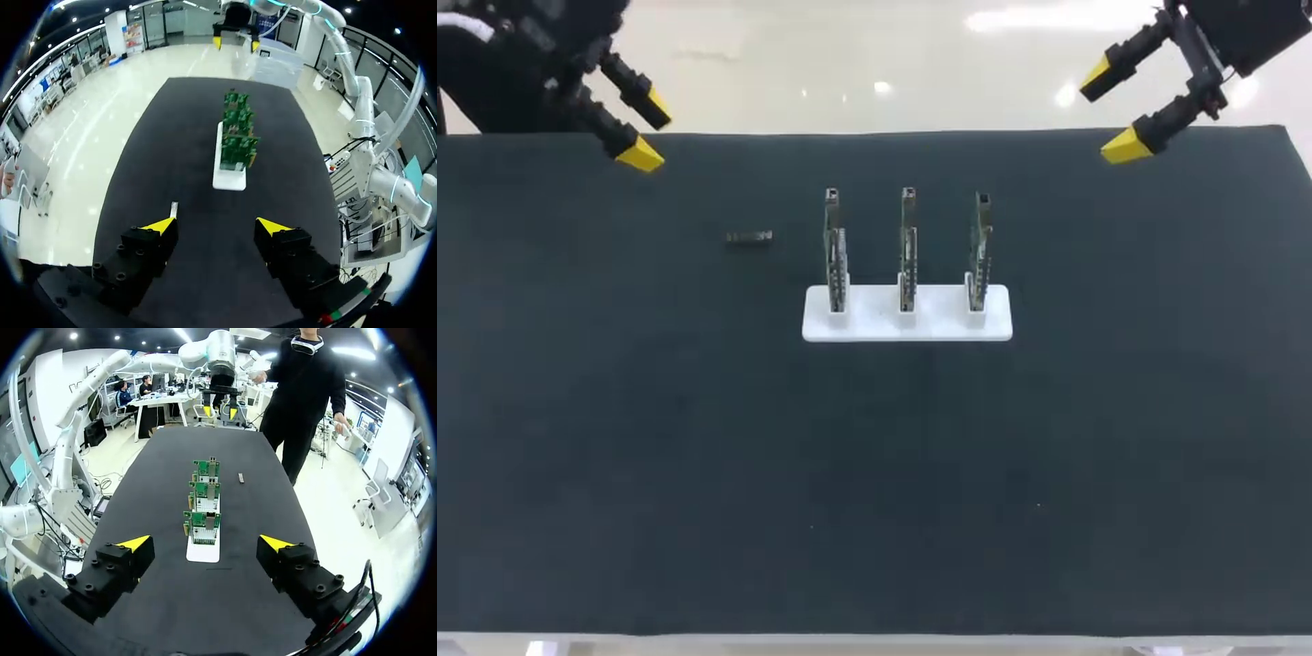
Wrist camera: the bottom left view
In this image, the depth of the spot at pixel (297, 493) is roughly 1.55 m.
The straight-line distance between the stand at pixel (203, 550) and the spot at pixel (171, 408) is 3.28 m.
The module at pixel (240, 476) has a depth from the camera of 0.53 m.
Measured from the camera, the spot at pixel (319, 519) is 1.28 m away.
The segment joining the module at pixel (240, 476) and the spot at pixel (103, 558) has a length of 0.51 m.
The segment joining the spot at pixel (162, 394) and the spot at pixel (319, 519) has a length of 2.79 m.
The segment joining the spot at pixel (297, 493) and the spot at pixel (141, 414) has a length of 2.69 m.
